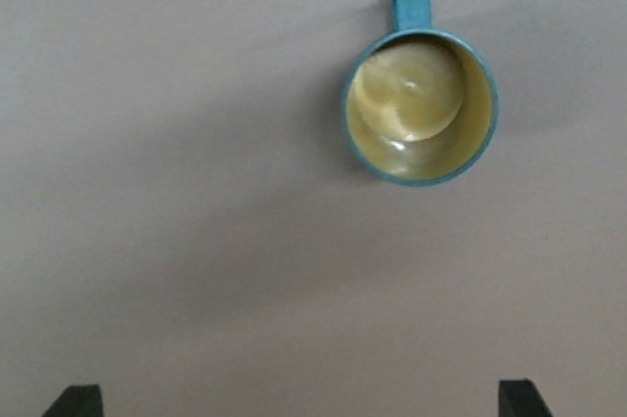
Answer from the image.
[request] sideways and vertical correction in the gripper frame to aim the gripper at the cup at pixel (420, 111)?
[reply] Right: 6.0 centimeters and up: 5.1 centimeters.
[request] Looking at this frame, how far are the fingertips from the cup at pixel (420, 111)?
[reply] Around 29.5 centimeters.
